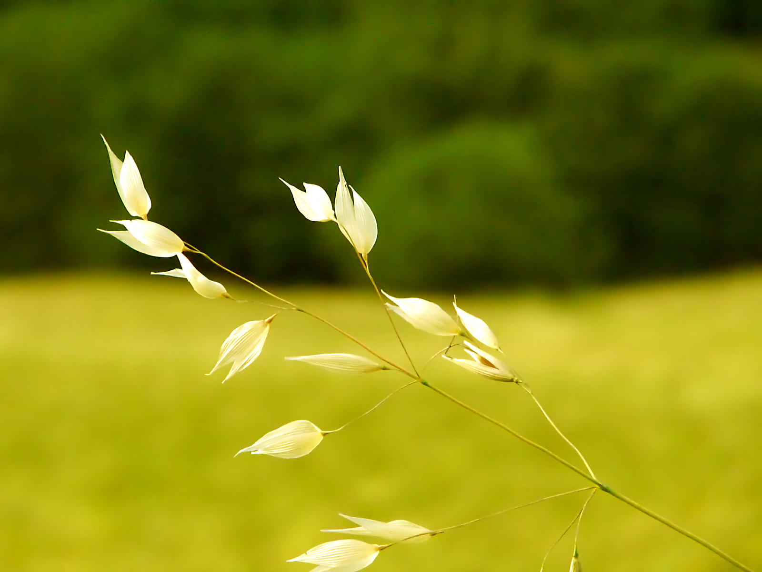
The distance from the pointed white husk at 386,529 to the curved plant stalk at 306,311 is 47 mm.
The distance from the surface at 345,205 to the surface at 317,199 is 8 mm.
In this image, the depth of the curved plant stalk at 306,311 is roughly 217 mm.
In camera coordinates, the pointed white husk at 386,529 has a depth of 217 mm.
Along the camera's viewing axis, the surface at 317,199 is 230 mm out.
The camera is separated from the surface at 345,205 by 225 mm.
